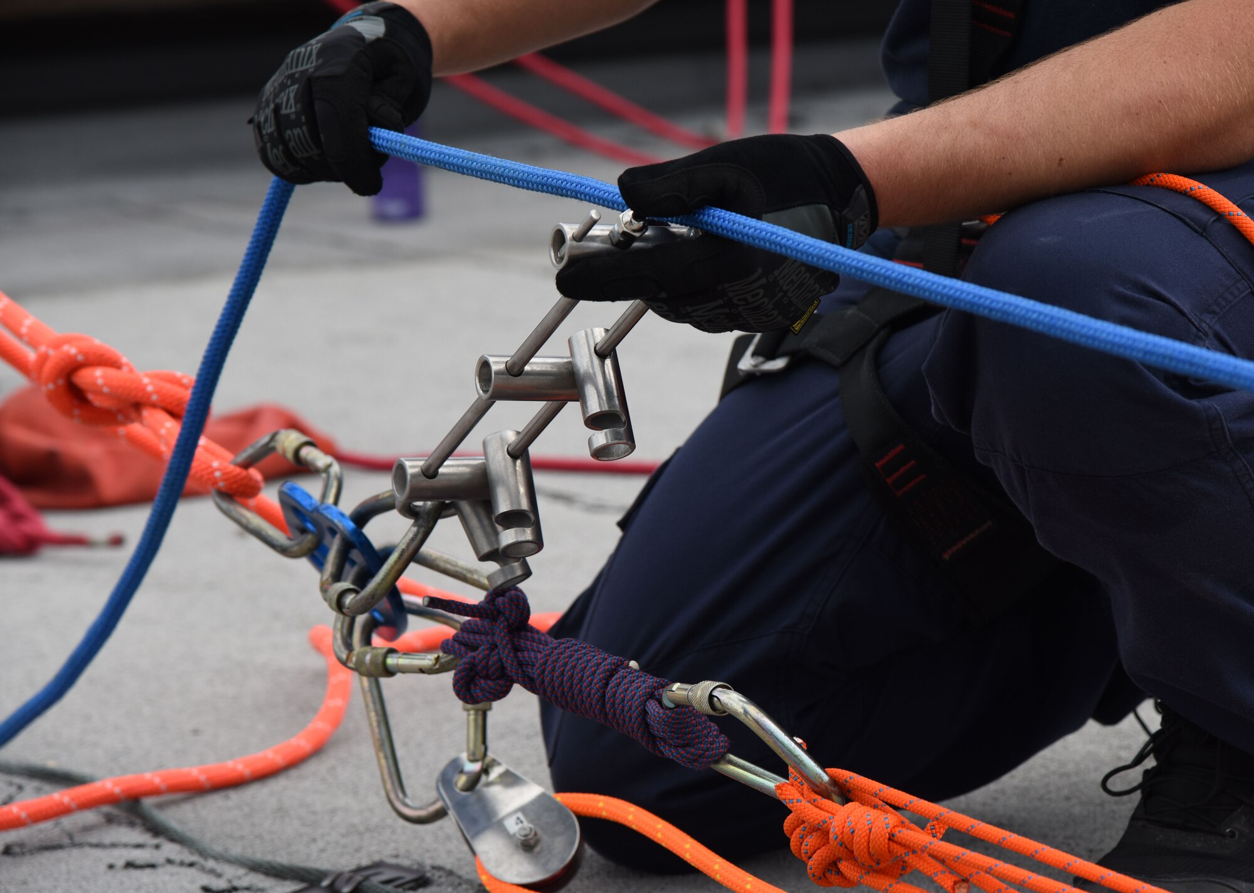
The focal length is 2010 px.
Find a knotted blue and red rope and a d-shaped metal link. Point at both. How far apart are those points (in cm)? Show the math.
Knotted blue and red rope: at (569, 677), depth ≈ 115.4 cm
D-shaped metal link: at (386, 740), depth ≈ 128.2 cm
Difference across the image ≈ 13.2 cm
Depth difference = 128.2 - 115.4 = 12.8 cm
Straight-line distance = √(difference across the image² + depth difference²) = √(13.2² + 12.8²) = 18.4 cm
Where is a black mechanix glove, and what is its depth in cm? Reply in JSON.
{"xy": [727, 265], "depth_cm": 104.4}
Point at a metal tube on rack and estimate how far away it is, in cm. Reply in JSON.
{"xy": [511, 497], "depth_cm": 113.1}
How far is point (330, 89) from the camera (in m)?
1.208
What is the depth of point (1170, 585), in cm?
110.1
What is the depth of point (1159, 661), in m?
1.131
